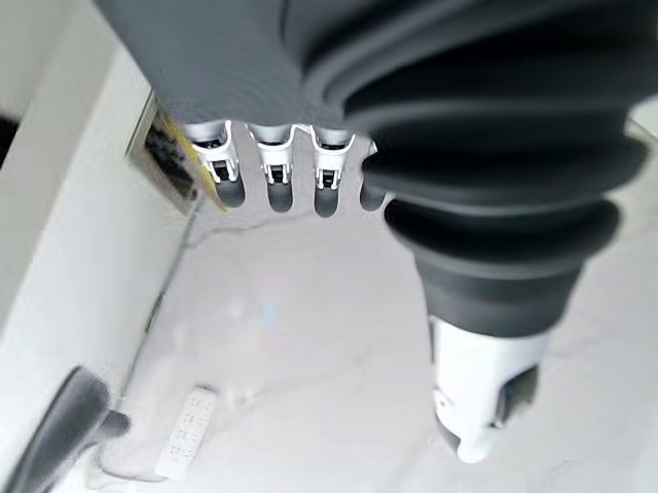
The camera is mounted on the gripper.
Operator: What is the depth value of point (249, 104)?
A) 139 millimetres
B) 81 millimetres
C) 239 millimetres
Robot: B
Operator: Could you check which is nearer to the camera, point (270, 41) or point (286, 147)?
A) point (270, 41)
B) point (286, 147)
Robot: A
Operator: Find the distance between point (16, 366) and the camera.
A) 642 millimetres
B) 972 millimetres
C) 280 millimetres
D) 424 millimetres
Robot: C
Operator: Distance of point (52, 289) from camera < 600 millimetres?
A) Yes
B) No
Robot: A
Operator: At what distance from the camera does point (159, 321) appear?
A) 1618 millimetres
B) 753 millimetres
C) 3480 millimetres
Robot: B
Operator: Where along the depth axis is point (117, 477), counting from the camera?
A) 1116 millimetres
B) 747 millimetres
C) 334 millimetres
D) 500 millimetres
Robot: B
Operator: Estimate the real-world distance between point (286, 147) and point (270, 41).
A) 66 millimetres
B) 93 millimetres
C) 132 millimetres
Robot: B
